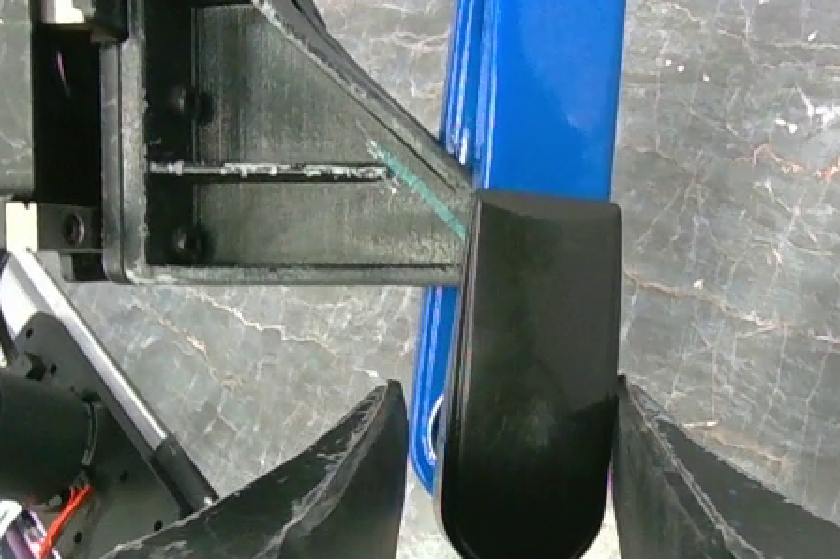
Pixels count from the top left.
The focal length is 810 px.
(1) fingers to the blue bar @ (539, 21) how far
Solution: 7 cm.
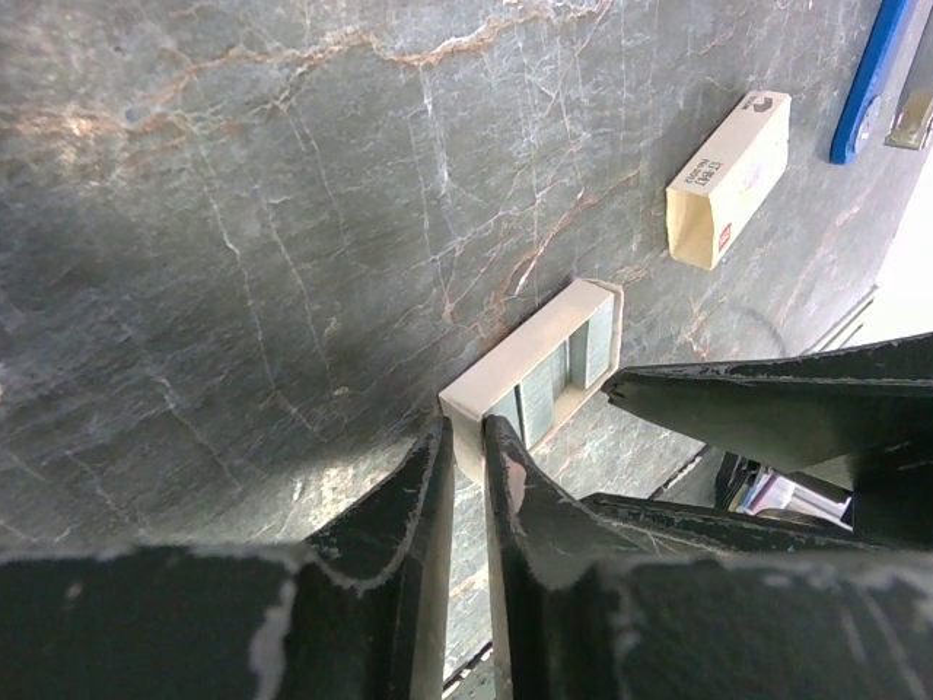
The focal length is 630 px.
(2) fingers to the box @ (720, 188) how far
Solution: 11 cm.
